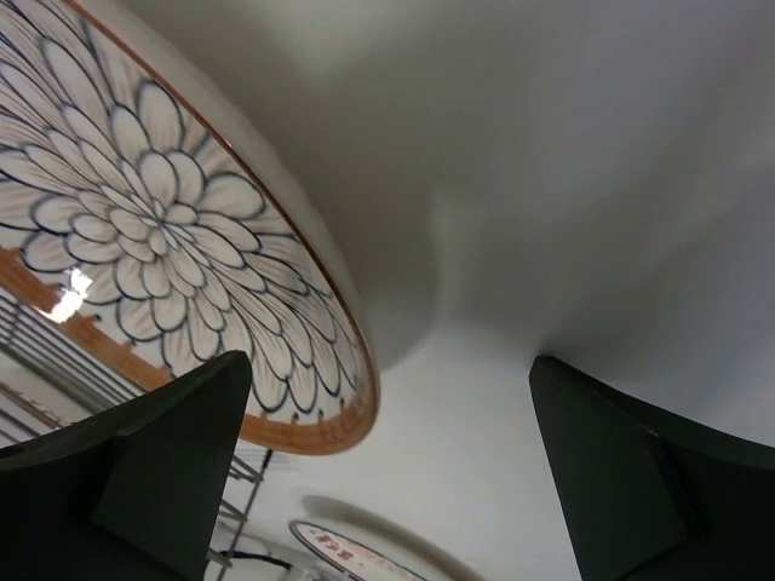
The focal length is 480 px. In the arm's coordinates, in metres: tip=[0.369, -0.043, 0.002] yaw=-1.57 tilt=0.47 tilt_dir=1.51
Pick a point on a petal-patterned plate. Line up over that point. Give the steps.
Petal-patterned plate: at (112, 133)
Spot straight below the gripper: (409, 329)
Gap right in the image ≈ -0.105 m
Gap up in the image ≈ 0.047 m
Image right, in the arm's axes = (cos(yaw), sin(yaw)) = (cos(-1.57), sin(-1.57)) = (0.001, -1.000)
Image up, in the arm's axes = (-sin(yaw), cos(yaw)) = (1.000, 0.001)
Move = gap right * image right + gap up * image up = -0.105 * (0.001, -1.000) + 0.047 * (1.000, 0.001) = (0.047, 0.105) m
Goal = tip + move = (0.369, -0.043) + (0.047, 0.105) = (0.416, 0.062) m
Distance to move = sqrt(0.047^2 + 0.105^2) = 0.115 m
Lined up before the move (within 0.02 m)? 0.115 >= 0.02, so no
